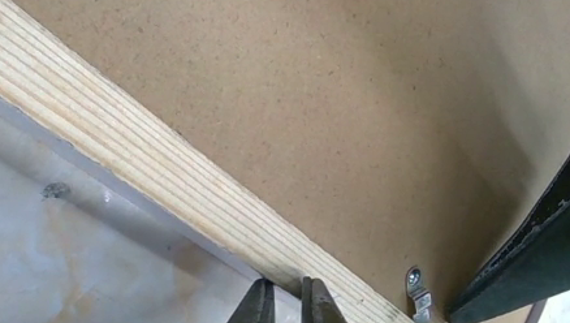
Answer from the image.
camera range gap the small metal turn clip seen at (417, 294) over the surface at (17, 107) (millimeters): 76
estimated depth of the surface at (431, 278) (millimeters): 194
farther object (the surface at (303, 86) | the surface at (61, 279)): surface at (303, 86)
